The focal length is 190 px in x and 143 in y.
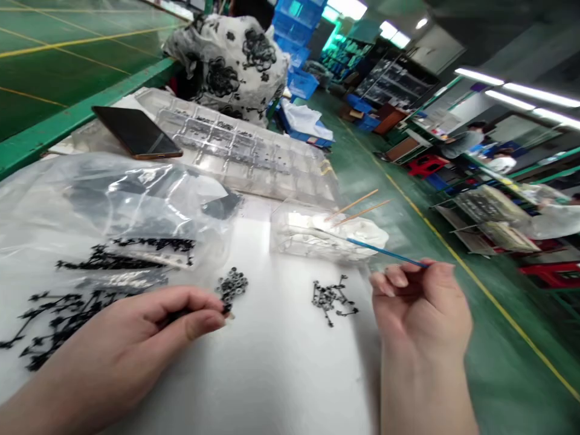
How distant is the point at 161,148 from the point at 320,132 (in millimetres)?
1456

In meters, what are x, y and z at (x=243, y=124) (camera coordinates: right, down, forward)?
(-0.149, -0.385, 0.566)

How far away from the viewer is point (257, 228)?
1.132 ft

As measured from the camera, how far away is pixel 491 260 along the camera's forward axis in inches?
156.69

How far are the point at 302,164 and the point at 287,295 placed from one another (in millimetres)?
448

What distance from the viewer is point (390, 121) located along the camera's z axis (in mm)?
4491

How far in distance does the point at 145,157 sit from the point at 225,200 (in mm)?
145

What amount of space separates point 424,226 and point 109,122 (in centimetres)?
368.1

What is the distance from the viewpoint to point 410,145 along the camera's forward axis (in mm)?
3944

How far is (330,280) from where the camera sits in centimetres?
34.3

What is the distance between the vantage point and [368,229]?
39.8 centimetres

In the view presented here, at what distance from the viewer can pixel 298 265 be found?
334 millimetres

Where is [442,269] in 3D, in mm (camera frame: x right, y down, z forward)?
(157, 72, 227)

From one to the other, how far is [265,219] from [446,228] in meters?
4.107

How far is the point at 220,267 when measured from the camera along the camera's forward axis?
25.0 cm

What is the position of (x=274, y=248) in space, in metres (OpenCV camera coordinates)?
(-0.030, 0.071, 0.322)

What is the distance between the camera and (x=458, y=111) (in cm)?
442.8
